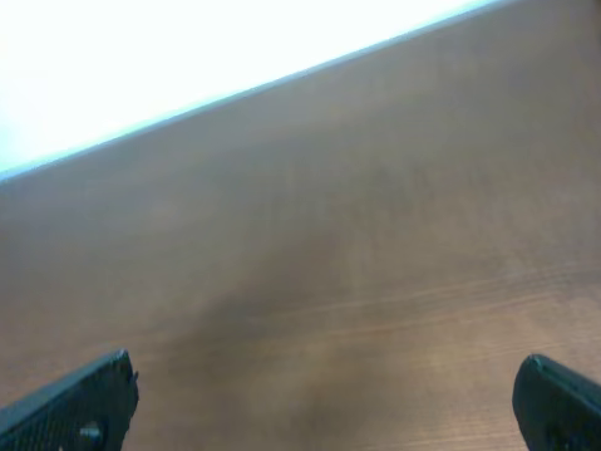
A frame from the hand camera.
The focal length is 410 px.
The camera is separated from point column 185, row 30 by 55 centimetres.
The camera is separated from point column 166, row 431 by 29 centimetres.
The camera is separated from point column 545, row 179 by 30 centimetres.
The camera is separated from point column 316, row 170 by 41 centimetres.
